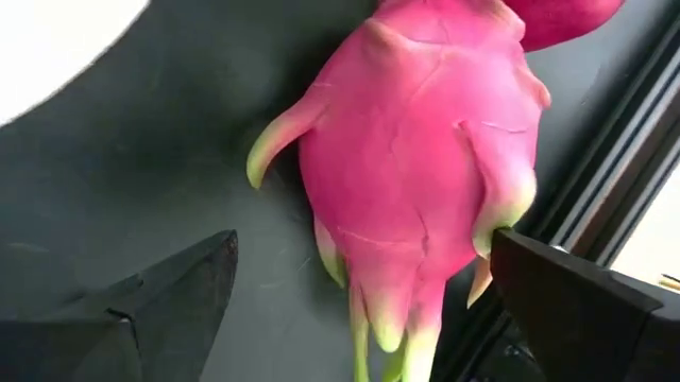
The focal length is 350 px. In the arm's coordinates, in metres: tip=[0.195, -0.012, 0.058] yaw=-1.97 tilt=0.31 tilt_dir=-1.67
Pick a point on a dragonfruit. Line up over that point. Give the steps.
Dragonfruit: pixel (419, 159)
Spot straight below the gripper: (371, 248)
Error right in the image ≈ 0.011 m
Error up in the image ≈ 0.030 m
Image right, in the arm's axes = (cos(yaw), sin(yaw)) = (cos(-1.97), sin(-1.97)) = (-0.389, -0.921)
Image up, in the arm's axes = (-sin(yaw), cos(yaw)) = (0.921, -0.389)
Move = error right · image right + error up · image up = 0.011 · (-0.389, -0.921) + 0.030 · (0.921, -0.389) = (0.023, -0.022) m
Goal = tip + move = (0.195, -0.012) + (0.023, -0.022) = (0.218, -0.034) m
Length of the move = √(0.023² + (-0.022)²) = 0.032 m
Lined up already (within 0.02 m)? 0.032 ≥ 0.02, so no
